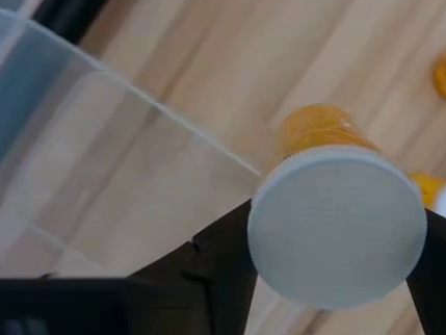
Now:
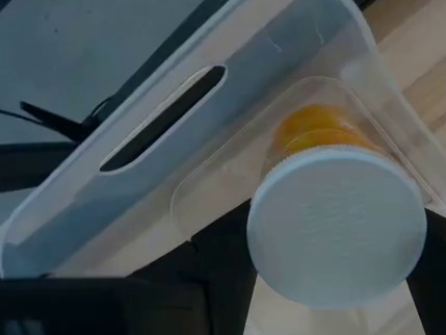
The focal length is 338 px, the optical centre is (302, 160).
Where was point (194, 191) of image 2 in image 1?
[18, 181]
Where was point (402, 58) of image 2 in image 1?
[137, 40]
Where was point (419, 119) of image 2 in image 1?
[163, 78]
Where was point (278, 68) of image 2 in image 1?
[44, 69]
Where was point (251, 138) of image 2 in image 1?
[48, 127]
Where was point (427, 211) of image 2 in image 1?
on the gripper
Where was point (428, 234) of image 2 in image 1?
on the gripper
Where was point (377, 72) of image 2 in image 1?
[123, 54]
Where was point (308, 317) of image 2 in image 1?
[139, 244]
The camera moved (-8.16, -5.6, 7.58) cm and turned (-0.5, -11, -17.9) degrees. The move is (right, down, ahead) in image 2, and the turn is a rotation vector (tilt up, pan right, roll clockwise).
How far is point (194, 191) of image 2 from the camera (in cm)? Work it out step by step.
Same point in image 1: (18, 181)
Lens distortion: small
Corrected for the turn = (18, 181) rotated by (0.5, 11, 17.9) degrees = (120, 108)
Parallax in y = 108 - 191 = -83 px
Pixels from centre = 108 - 160 = -52 px
Depth = (focal length * move down - pixels from centre * move ahead) / parallax = (338 * (-5.6) - (-52) * 7.58) / (-83) = (-1892.8 - (-394.16)) / (-83) = -1498.64 / (-83) = 18.1 cm
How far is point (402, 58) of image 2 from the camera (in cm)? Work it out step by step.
Same point in image 1: (137, 40)
Lens distortion: small
Corrected for the turn = (137, 40) rotated by (0.5, 11, 17.9) degrees = (251, 11)
Parallax in x = 251 - 402 = -151 px
Pixels from centre = 251 - 302 = -51 px
Depth = (focal length * move right - pixels from centre * move ahead) / parallax = (338 * (-8.16) - (-51) * 7.58) / (-151) = (-2758.08 - (-386.58)) / (-151) = -2371.5 / (-151) = 15.7 cm
